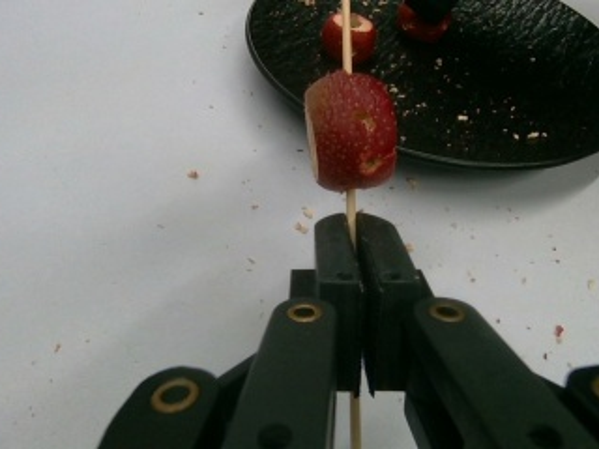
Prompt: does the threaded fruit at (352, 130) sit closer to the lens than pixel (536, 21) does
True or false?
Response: True

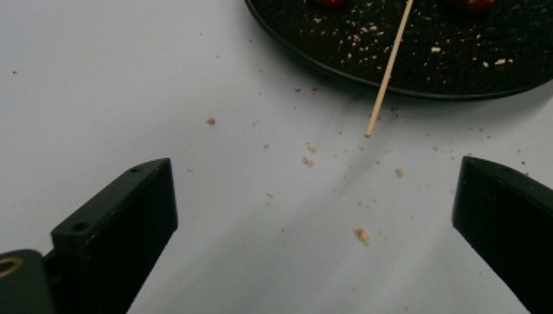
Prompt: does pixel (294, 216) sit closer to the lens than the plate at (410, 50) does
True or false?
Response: True

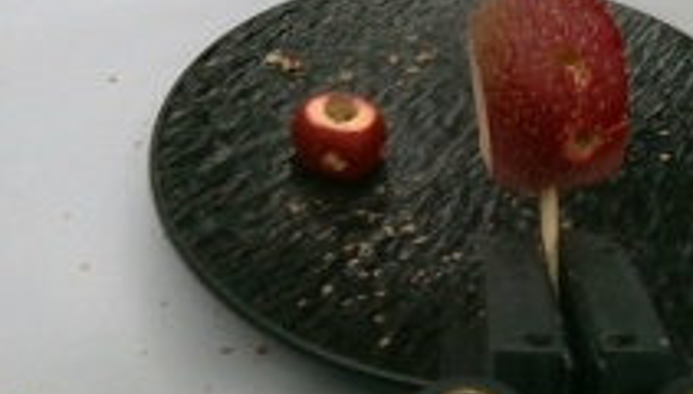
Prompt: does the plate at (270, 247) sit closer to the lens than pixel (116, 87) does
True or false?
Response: True

